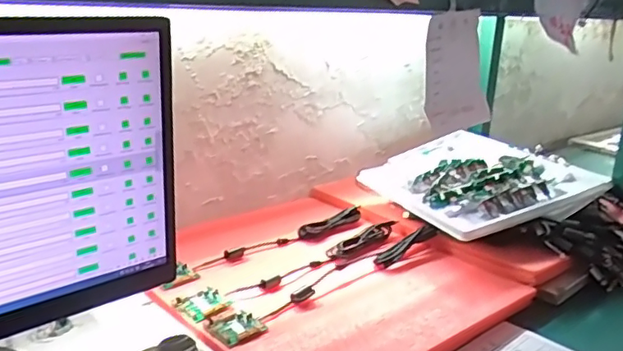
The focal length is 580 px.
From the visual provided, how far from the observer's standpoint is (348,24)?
1.09 metres

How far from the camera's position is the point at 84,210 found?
23.81 inches

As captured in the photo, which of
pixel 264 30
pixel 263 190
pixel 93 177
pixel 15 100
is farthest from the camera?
pixel 263 190

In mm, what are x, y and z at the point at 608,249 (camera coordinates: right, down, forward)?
(468, 116, 912)

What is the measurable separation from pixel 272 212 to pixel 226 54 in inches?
12.48

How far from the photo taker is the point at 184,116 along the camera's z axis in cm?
94.0

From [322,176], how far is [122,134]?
1.923 feet

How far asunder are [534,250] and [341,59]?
493 mm

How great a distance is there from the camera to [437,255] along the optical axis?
3.017ft

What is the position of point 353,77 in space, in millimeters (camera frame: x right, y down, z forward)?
(82, -191, 1139)

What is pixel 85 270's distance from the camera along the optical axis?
0.63 metres

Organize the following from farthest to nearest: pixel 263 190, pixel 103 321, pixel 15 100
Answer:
pixel 263 190 > pixel 103 321 > pixel 15 100

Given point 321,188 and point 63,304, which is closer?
point 63,304

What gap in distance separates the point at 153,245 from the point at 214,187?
1.160 ft

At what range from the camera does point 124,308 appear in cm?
75.5

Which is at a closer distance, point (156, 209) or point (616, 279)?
point (156, 209)

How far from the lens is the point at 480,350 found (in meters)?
0.72

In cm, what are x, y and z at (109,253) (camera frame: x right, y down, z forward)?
(-22.0, 8.5, 63.9)

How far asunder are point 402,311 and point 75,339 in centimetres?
40.2

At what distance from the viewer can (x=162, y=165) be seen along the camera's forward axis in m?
0.65

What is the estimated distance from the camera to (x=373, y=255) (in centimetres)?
89.2

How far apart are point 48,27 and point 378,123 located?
0.78m

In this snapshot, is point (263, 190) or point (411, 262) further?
point (263, 190)
